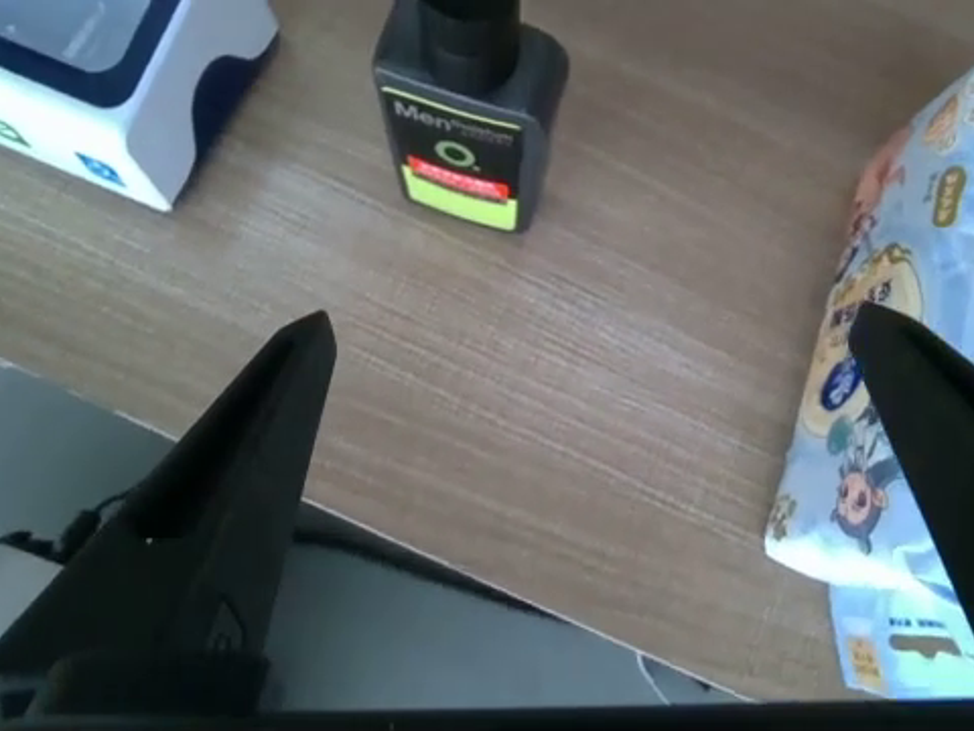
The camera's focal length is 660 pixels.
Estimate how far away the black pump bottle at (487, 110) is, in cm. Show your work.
Physical size ~ 6.5 cm
Edges: (373, 84), (553, 125)
Size in pixels = sqrt((553 - 373)**2 + (125 - 84)**2) = 185 px
Depth = focal length * physical size / size in pixels = 660 * 6.5 / 185 = 23.2 cm
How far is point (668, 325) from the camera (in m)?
0.321
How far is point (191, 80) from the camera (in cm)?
28.2
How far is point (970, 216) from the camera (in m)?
0.240
